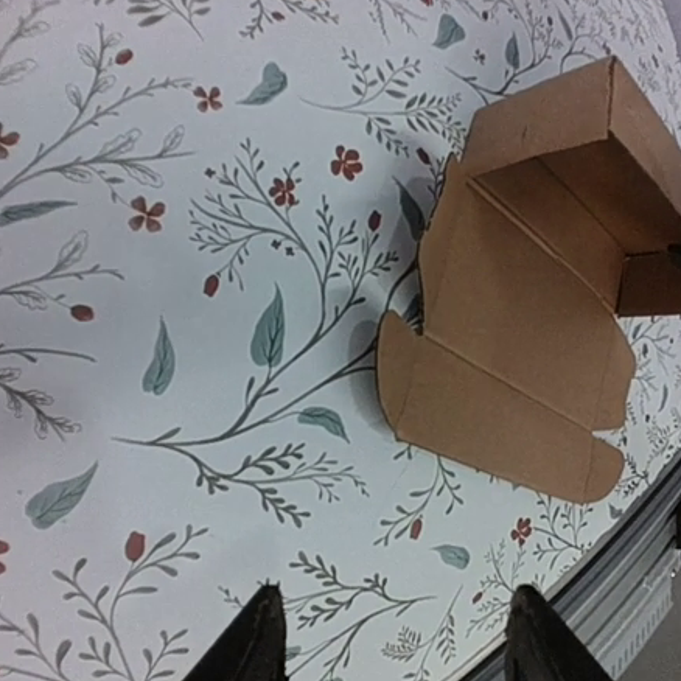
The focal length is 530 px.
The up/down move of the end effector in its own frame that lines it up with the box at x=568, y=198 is 1.4 inches up.
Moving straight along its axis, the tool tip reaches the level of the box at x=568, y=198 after 10.1 inches.
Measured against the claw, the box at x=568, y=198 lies right.
